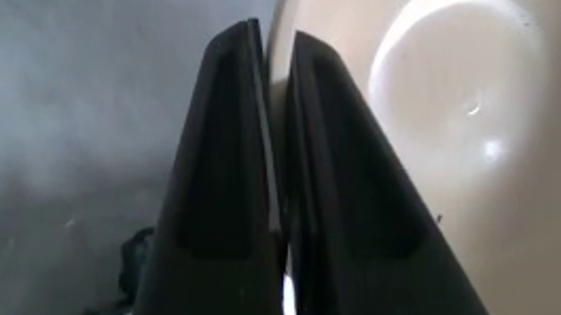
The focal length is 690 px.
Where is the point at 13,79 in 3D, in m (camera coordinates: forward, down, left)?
(0.724, -0.086, 0.294)

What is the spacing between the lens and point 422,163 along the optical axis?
6.63 inches

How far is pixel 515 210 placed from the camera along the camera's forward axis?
175mm

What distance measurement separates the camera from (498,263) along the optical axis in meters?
0.174

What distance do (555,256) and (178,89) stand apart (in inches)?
26.20

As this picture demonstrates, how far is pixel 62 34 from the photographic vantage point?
29.33 inches

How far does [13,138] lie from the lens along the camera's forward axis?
2.372ft

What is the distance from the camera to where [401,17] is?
15.9 cm

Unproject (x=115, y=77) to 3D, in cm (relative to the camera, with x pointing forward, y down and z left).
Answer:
(76.9, -9.3, 19.2)

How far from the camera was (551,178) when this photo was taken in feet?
0.575

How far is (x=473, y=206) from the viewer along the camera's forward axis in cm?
17.3

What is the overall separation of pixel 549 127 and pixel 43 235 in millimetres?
656

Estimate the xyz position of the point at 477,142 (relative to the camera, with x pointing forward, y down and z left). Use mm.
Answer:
(172, -4, -47)

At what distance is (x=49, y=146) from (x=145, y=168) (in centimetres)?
11.0

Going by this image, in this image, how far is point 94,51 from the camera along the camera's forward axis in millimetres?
760
